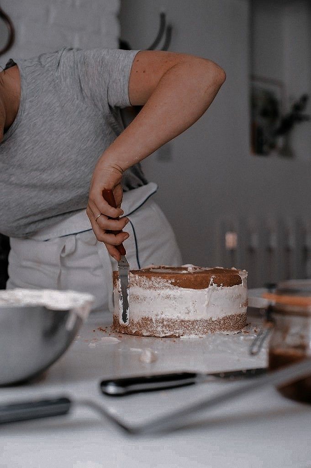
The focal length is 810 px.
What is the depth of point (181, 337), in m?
1.288
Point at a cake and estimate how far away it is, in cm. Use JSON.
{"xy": [183, 300], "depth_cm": 129.3}
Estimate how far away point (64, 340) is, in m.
0.993
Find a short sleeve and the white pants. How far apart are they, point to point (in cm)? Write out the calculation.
Short sleeve: at (103, 76), depth ~ 153.5 cm
White pants: at (92, 257), depth ~ 169.9 cm
Gap in the image plane ~ 35.2 cm
Depth gap = 169.9 - 153.5 = 16.4 cm
Distance = sqrt(gap in the image plane**2 + depth gap**2) = sqrt(35.2**2 + 16.4**2) = 38.8 cm
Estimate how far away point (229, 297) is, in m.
1.319
